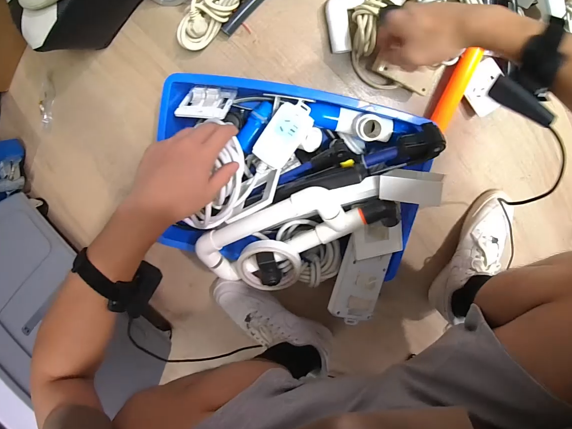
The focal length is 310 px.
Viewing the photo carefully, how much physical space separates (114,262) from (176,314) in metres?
0.443

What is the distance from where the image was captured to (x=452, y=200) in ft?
1.758

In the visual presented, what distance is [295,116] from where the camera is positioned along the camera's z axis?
411 mm

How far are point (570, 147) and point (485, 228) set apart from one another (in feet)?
1.061

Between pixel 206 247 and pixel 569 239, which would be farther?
pixel 569 239

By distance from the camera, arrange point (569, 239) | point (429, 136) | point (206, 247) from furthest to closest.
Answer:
point (569, 239), point (206, 247), point (429, 136)

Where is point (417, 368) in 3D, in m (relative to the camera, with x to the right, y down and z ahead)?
(0.179, 0.223, 0.370)

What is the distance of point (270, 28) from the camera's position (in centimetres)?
44.9

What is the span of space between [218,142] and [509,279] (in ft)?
1.188

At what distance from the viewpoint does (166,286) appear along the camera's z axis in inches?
25.58

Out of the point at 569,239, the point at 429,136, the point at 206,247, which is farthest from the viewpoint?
the point at 569,239

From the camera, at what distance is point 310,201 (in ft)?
1.314

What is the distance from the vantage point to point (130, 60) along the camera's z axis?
0.484m

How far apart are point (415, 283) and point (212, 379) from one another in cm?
46.7

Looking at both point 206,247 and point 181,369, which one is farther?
point 181,369

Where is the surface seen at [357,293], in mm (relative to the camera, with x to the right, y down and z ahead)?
(113, 127, 473)

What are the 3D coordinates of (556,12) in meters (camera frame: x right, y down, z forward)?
(0.462, -0.392, 0.301)

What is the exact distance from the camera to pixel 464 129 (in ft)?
1.559

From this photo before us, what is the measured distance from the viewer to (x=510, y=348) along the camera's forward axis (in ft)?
0.653

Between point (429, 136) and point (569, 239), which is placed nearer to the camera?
point (429, 136)

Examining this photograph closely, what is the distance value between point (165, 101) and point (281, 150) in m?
0.205

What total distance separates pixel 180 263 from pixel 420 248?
1.664ft

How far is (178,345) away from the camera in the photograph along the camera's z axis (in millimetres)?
728
